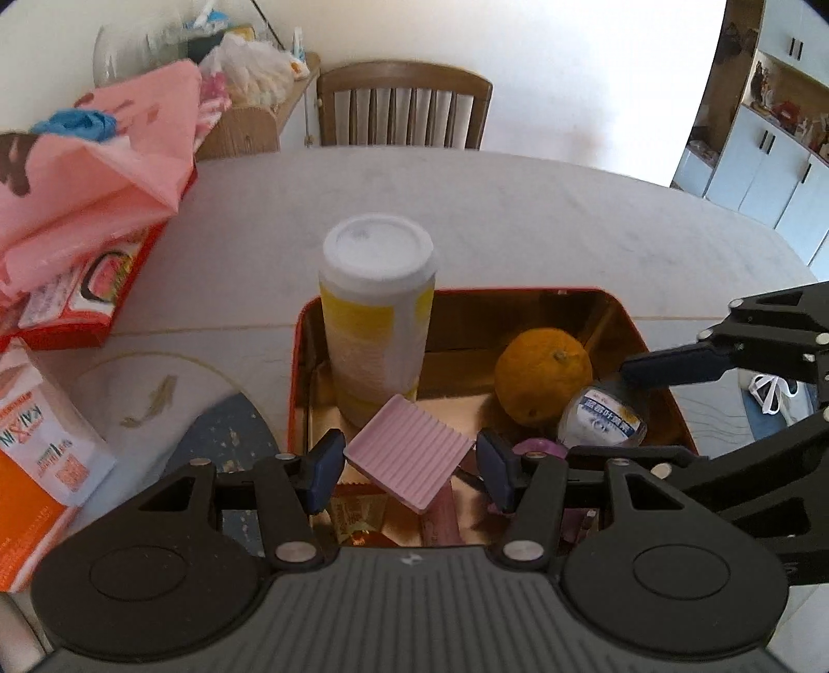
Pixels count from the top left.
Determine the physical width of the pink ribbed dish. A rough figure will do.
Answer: 42mm
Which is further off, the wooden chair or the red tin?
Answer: the wooden chair
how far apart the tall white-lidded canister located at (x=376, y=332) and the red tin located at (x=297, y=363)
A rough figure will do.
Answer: 45mm
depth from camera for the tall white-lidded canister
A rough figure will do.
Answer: 141mm
